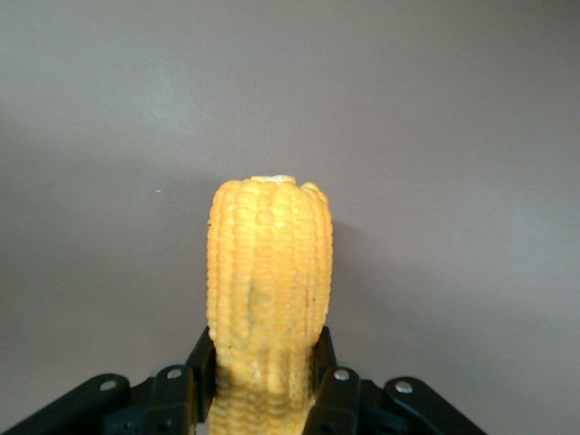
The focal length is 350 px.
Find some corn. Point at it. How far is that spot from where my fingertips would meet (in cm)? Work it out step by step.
Where the fingertips would meet: at (269, 346), depth ≈ 16.4 cm
Corn: at (270, 226), depth ≈ 13.0 cm
Ahead = object depth - fingertip depth = 13.0 - 16.4 = -3.4 cm
Right of the fingertips ≈ 0.3 cm
Down from the fingertips ≈ -5.7 cm
Distance = √(ahead² + right² + down²) = √((-3.4)² + 0.3² + (-5.7)²) = 6.6 cm
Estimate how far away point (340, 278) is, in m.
0.220
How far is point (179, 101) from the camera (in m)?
0.216
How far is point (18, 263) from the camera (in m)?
0.221
